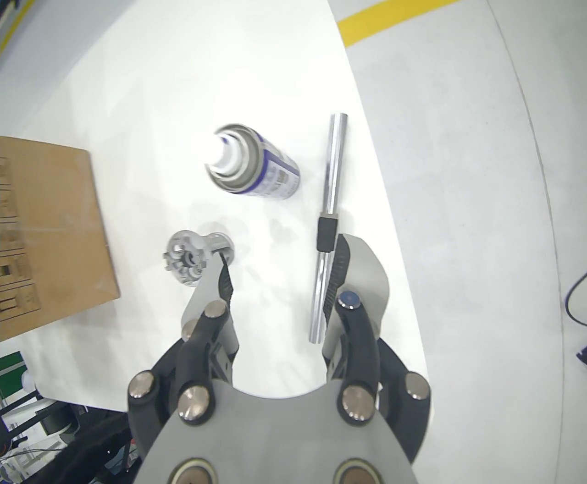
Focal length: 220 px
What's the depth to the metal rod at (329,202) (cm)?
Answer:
20.5
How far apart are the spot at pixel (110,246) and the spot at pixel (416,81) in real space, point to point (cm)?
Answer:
96.9
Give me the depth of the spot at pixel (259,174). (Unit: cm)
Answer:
14.1
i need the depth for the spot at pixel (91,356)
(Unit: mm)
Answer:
415
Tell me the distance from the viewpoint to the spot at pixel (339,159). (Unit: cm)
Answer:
19.5
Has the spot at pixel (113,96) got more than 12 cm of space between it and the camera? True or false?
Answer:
True
